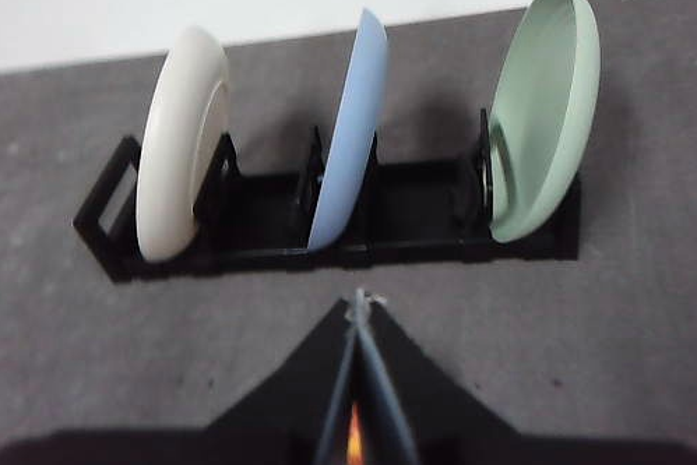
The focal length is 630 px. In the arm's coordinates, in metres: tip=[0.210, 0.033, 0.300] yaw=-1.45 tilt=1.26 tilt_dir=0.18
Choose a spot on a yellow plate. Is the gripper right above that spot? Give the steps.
Yellow plate: pixel (182, 158)
Spot straight below the gripper: below the picture
Offset right in the picture ≈ -0.157 m
Offset up in the picture ≈ 0.281 m
Picture right, in the arm's axes = (cos(yaw), sin(yaw)) = (cos(-1.45), sin(-1.45)) = (0.121, -0.993)
Picture up, in the arm's axes = (-sin(yaw), cos(yaw)) = (0.993, 0.121)
Move = offset right × picture right + offset up × picture up = -0.157 × (0.121, -0.993) + 0.281 × (0.993, 0.121) = (0.260, 0.190) m
Goal = tip + move = (0.210, 0.033) + (0.260, 0.190) = (0.470, 0.223) m
Distance to move = √(0.260² + 0.190²) = 0.322 m
Lined up (within 0.02 m)? 0.322 ≥ 0.02, so no
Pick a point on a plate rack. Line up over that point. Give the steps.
Plate rack: pixel (270, 243)
Spot straight below the gripper: below the picture
Offset right in the picture ≈ -0.128 m
Offset up in the picture ≈ 0.317 m
Picture right, in the arm's axes = (cos(yaw), sin(yaw)) = (cos(-1.45), sin(-1.45)) = (0.121, -0.993)
Picture up, in the arm's axes = (-sin(yaw), cos(yaw)) = (0.993, 0.121)
Move = offset right × picture right + offset up × picture up = -0.128 × (0.121, -0.993) + 0.317 × (0.993, 0.121) = (0.299, 0.165) m
Goal = tip + move = (0.210, 0.033) + (0.299, 0.165) = (0.509, 0.198) m
Distance to move = √(0.299² + 0.165²) = 0.342 m
Lined up already (within 0.02 m)? 0.342 ≥ 0.02, so no
